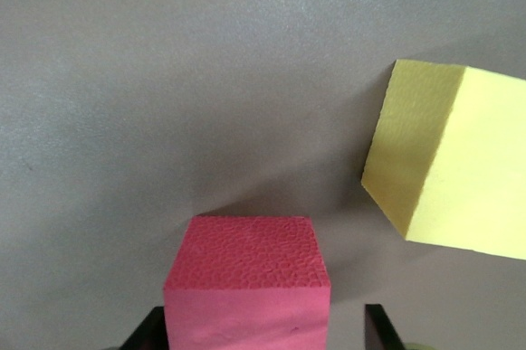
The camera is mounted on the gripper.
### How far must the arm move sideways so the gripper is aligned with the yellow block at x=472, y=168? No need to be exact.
right: 7 cm

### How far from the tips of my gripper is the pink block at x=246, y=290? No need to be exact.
~4 cm

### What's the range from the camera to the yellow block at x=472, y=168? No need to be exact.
~11 cm

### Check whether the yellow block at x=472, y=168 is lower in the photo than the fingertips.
no

